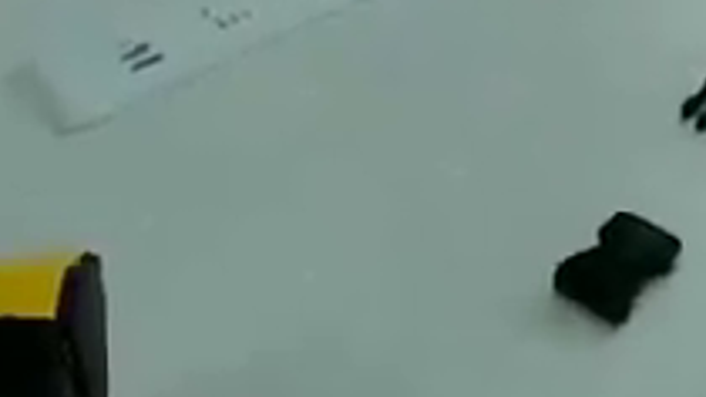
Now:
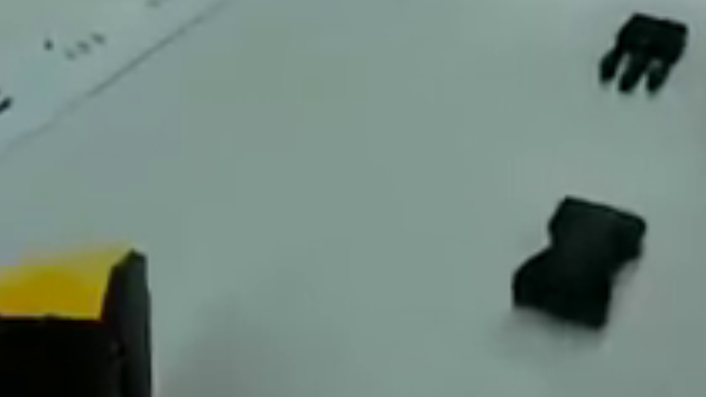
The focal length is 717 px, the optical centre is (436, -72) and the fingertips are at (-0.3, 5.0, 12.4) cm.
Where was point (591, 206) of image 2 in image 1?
[640, 222]
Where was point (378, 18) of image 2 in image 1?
[502, 34]
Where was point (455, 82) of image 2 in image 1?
[555, 100]
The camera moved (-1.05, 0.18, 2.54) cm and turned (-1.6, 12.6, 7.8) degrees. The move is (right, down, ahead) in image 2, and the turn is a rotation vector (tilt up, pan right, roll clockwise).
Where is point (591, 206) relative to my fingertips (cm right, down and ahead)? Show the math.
Same point in image 1: (640, 222)
Lens distortion: too large to triangulate
Estimated depth ≈ 14.9 cm
Right of the camera ≈ 3.5 cm
Down from the camera ≈ 6.2 cm
Offset = (right, down, depth) − fingertips = (3.5, 6.2, 14.9) − (-0.3, 5.0, 12.4) = (3.8, 1.2, 2.5) cm
Would the fingertips close on that exact spot? no
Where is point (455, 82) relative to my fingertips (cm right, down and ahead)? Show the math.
Same point in image 1: (555, 100)
Lens distortion: too large to triangulate
Estimated depth ≈ 20.8 cm
Right of the camera = (x − centre x) × depth / focal length = (455 − 436) × 20.8 / 717 = 0.6 cm
Down from the camera = (y − centre y) × depth / focal length = (82 − (-72)) × 20.8 / 717 = 4.5 cm
Offset = (right, down, depth) − fingertips = (0.6, 4.5, 20.8) − (-0.3, 5.0, 12.4) = (0.9, -0.5, 8.4) cm
Would the fingertips close on that exact spot? no
